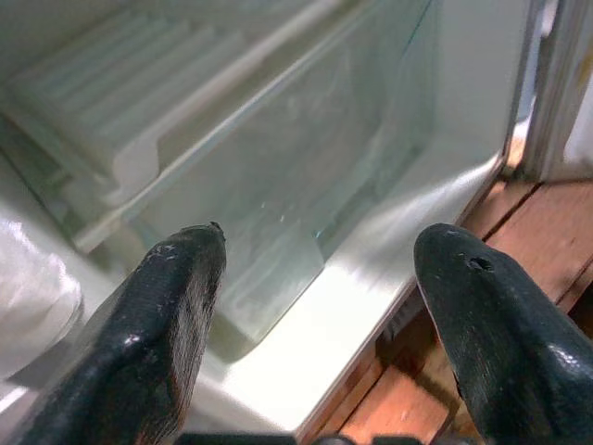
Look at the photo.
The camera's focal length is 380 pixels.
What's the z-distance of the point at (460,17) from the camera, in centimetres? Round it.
Maybe 36 centimetres.
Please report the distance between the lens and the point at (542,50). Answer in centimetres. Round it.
Estimated at 34 centimetres.
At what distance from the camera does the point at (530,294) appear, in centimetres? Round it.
It's roughly 6 centimetres from the lens.
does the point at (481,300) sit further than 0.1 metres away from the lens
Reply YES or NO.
NO
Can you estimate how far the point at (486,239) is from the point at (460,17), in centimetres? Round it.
I'd say 24 centimetres.
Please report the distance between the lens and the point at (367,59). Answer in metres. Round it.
0.32 metres, roughly.
